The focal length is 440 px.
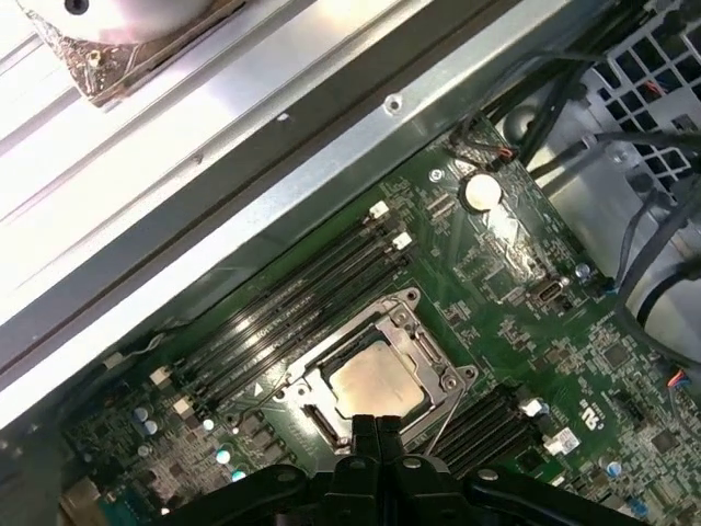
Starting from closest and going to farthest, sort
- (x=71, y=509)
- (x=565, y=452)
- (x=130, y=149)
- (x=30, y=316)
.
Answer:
(x=30, y=316) → (x=71, y=509) → (x=565, y=452) → (x=130, y=149)

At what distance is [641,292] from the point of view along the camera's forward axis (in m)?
0.261

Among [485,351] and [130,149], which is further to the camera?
[130,149]

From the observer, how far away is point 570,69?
0.820 feet

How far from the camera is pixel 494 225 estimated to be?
24.8cm

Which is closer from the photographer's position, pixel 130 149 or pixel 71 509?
pixel 71 509

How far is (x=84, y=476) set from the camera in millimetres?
224

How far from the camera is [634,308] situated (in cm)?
26.0

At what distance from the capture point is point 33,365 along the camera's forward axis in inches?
3.87

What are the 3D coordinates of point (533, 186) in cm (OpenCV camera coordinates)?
(10.7, -4.7, 24.8)

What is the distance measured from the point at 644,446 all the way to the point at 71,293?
0.297 m

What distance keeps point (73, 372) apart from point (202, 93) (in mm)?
219

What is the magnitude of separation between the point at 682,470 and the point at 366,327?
0.669 feet

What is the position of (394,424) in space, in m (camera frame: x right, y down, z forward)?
(0.016, 0.053, 0.147)

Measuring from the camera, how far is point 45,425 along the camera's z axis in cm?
20.2

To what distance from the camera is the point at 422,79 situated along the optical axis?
9.9 centimetres

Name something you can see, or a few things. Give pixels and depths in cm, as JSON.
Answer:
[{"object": "cpu cover", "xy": [438, 378], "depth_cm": 24.3}]

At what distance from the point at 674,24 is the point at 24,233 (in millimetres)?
365
